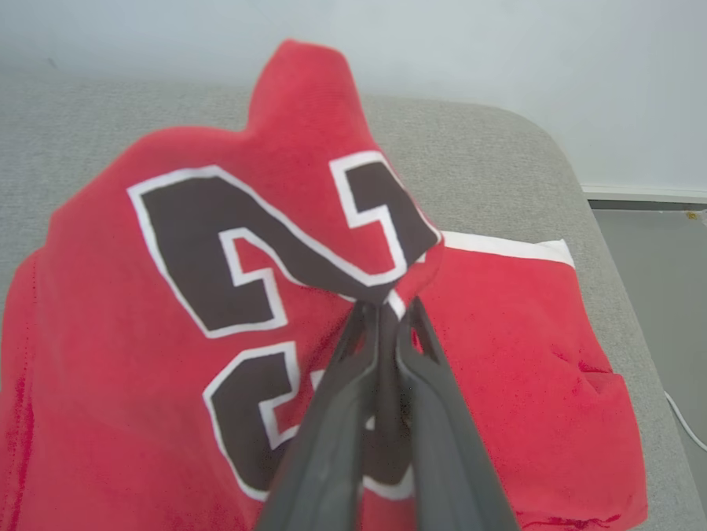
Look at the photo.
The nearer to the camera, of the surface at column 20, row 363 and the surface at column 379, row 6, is the surface at column 20, row 363.
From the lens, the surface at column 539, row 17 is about 16 in away.
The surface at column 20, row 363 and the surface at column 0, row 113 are 7 in apart.
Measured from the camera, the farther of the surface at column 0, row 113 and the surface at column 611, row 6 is the surface at column 611, row 6.
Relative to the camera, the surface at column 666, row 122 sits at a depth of 20 in.
